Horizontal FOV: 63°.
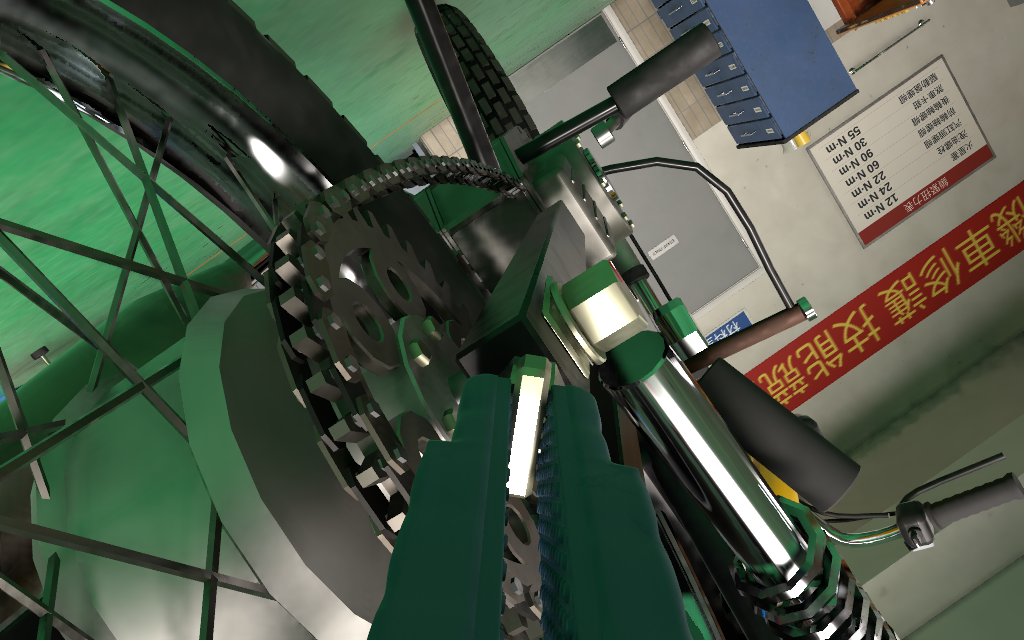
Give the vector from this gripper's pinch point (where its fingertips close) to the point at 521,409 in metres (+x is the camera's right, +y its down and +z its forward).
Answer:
(-0.001, -0.005, -0.011)

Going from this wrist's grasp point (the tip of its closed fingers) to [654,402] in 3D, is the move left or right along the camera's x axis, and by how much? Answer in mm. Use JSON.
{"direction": "right", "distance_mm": 49}

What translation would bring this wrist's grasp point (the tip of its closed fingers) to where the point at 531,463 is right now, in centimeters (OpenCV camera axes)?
(0.2, 0.8, -0.7)

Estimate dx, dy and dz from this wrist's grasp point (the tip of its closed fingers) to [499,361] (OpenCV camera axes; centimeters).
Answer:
(-0.7, -1.5, 2.5)

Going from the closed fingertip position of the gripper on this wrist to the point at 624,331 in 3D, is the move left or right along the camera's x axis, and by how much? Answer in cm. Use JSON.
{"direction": "right", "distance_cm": 3.3}

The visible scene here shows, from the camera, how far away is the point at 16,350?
7.207 ft

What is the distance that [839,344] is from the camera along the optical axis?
19.473 feet

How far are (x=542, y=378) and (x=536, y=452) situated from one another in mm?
19

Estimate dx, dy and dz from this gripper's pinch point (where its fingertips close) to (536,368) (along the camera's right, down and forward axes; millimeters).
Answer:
(3, -15, -13)

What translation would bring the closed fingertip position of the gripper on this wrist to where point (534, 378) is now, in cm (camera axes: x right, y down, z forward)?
(0.2, -1.3, -1.4)

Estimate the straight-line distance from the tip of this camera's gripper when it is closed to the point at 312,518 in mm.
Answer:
77

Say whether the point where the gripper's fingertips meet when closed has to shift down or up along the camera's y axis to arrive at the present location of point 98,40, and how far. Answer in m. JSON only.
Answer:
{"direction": "up", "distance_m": 0.144}

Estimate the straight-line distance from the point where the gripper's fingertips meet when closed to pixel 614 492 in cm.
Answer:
6.2

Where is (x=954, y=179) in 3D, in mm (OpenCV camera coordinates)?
(3110, -987, 5826)

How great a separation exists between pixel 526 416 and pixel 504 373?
0.025 meters

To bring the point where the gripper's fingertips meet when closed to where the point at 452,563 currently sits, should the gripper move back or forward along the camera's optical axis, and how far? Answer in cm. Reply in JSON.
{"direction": "back", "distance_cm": 9.0}

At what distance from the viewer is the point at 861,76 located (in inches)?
222.22

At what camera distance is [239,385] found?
0.815 feet

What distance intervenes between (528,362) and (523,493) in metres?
0.032

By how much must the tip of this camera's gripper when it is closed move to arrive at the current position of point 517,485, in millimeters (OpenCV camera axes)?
(-2, 14, -6)
